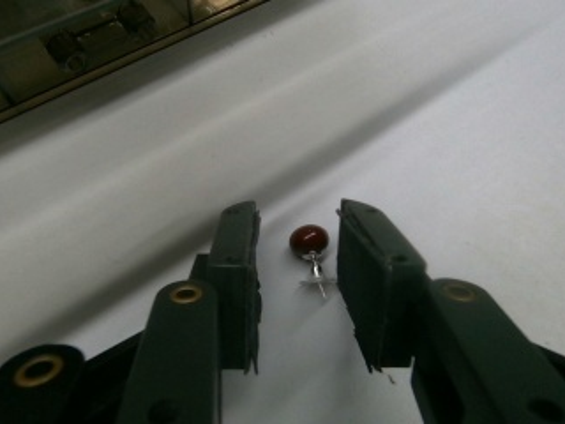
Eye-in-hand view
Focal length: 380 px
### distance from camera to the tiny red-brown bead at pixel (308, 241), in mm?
About 111 millimetres

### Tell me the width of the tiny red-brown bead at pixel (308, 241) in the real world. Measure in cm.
About 1 centimetre

